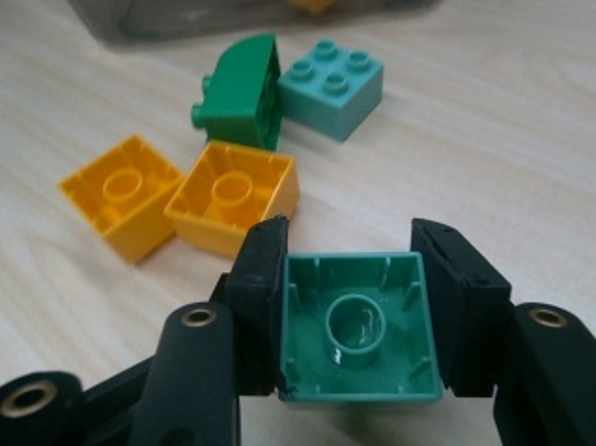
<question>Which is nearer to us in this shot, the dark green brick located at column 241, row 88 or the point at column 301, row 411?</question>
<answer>point at column 301, row 411</answer>
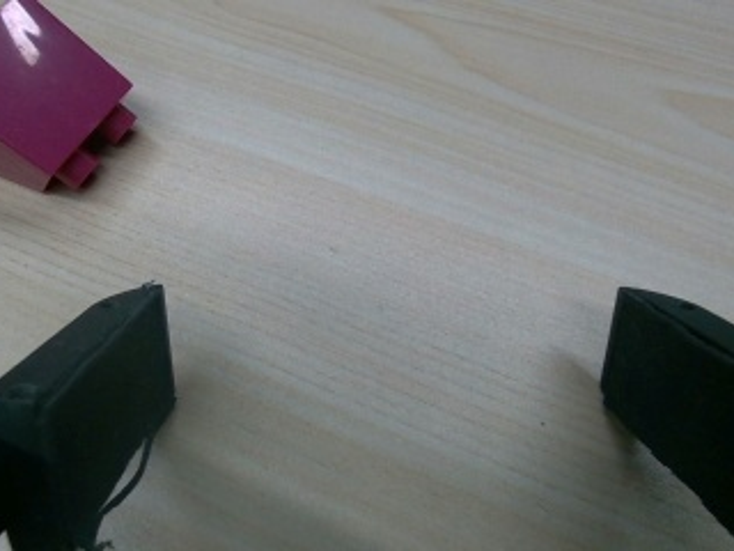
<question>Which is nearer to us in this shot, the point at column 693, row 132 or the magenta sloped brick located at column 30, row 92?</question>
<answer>magenta sloped brick located at column 30, row 92</answer>
